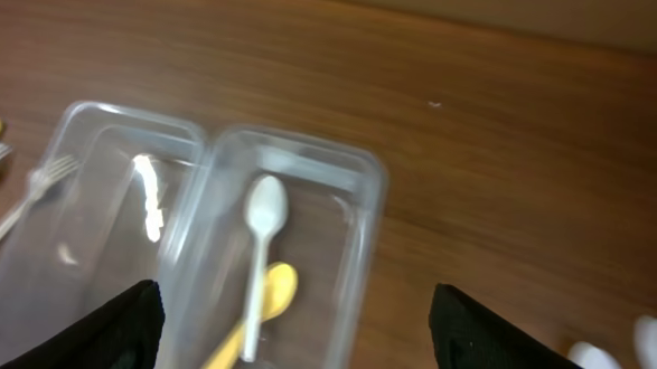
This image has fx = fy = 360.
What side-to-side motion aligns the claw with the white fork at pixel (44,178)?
11.0 in left.
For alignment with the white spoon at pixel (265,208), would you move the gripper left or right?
Left.
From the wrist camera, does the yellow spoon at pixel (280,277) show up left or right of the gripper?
Left.
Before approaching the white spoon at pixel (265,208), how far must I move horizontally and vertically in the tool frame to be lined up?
1.2 in left, 4.3 in down.
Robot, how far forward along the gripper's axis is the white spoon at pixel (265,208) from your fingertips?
Around 8.9 in.
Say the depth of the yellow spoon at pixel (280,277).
Around 12.7 in.
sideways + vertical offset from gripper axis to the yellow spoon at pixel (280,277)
0.6 in left, 6.0 in down.
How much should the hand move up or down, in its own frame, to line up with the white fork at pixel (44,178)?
4.2 in down.
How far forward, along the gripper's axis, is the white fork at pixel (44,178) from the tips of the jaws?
Around 11.1 in.
